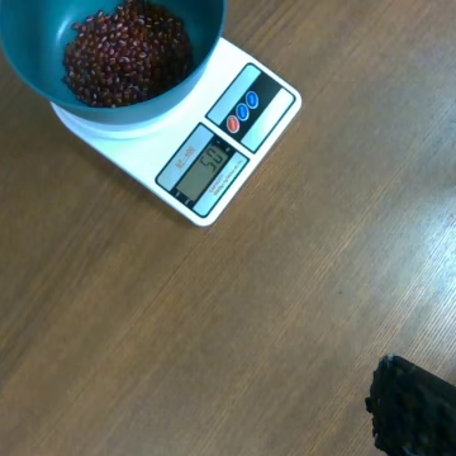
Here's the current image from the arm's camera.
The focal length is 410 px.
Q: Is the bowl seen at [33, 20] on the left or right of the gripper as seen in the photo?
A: My answer: left.
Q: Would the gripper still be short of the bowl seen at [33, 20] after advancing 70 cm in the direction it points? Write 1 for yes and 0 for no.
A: 0
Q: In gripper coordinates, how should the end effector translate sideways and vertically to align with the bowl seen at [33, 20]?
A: Move 12.4 cm left and 7.7 cm up.
